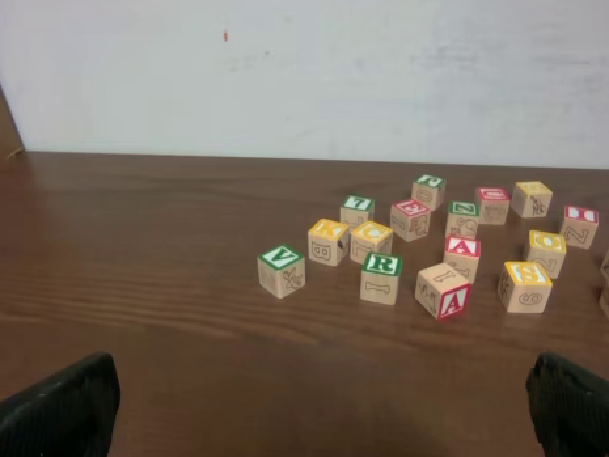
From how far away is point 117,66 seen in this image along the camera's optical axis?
2.010 feet

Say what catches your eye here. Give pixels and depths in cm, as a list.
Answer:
- white wall [356,70]: 55.9 cm

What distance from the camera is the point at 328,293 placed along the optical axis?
36.9 centimetres

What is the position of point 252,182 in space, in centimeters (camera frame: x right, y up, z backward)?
(-6.9, 6.1, -56.9)

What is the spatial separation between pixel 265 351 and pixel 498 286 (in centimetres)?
20.5

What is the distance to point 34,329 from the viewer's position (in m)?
0.346

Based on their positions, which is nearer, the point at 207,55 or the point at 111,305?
the point at 111,305

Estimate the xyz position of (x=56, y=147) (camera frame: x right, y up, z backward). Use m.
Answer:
(-0.399, 0.131, -0.698)

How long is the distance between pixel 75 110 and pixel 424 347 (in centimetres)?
62.0

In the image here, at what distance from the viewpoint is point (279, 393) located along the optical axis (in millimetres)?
286

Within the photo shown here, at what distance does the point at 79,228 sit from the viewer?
0.479m

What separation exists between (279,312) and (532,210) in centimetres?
30.7

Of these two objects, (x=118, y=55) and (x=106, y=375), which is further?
(x=118, y=55)

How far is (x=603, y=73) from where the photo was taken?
0.511 metres

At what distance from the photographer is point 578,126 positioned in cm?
54.8

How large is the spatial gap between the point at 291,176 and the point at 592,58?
0.404 metres

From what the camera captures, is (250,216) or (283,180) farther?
(283,180)

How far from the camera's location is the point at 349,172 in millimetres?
583
